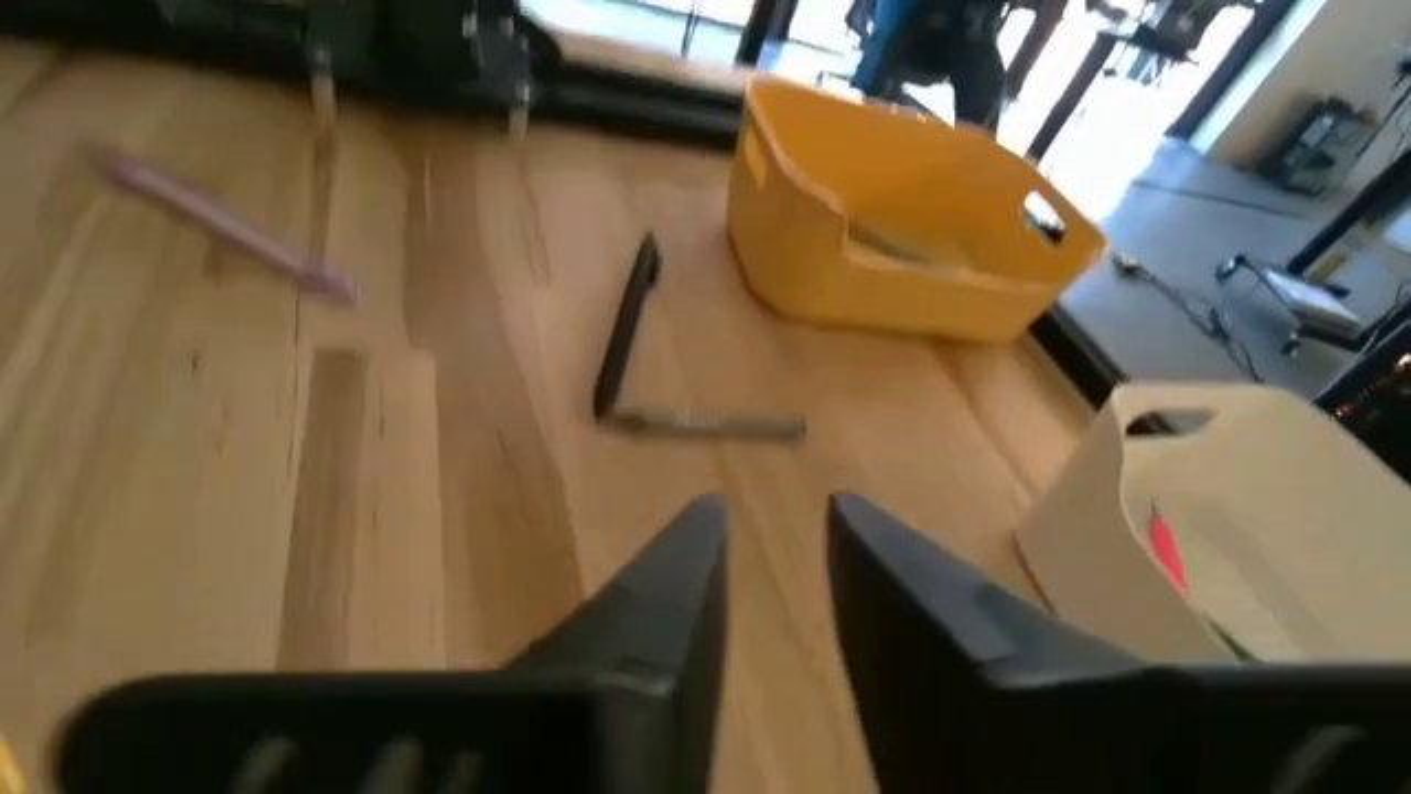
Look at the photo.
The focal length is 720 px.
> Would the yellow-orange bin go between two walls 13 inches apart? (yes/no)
Yes.
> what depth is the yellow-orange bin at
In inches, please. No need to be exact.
The camera is 19 inches from the yellow-orange bin.
